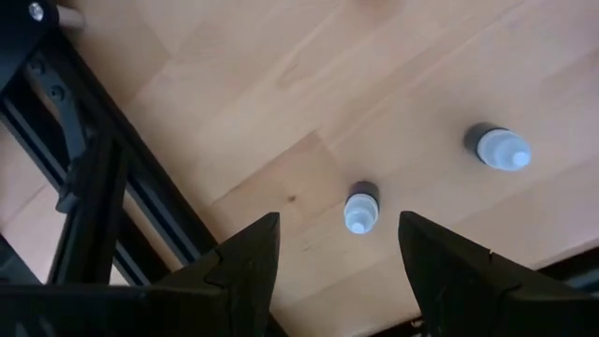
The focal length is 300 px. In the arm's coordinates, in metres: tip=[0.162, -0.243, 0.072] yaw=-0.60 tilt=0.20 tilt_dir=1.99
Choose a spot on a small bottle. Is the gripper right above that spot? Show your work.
Small bottle: at (360, 208)
Where the gripper would land: (341, 170)
Error right in the picture ≈ 0.011 m
Error up in the picture ≈ -0.013 m
Picture right, in the arm's axes = (cos(yaw), sin(yaw)) = (cos(-0.60), sin(-0.60)) = (0.825, -0.565)
Picture up, in the arm's axes = (-sin(yaw), cos(yaw)) = (0.565, 0.825)
Move = error right × picture right + error up × picture up = 0.011 × (0.825, -0.565) + (-0.013) × (0.565, 0.825) = (0.002, -0.017) m
Target = tip + move = (0.162, -0.243) + (0.002, -0.017) = (0.164, -0.260) m
Distance to move = √(0.002² + (-0.017)²) = 0.017 m
Lined up (within 0.02 m)? 0.017 < 0.02, so yes
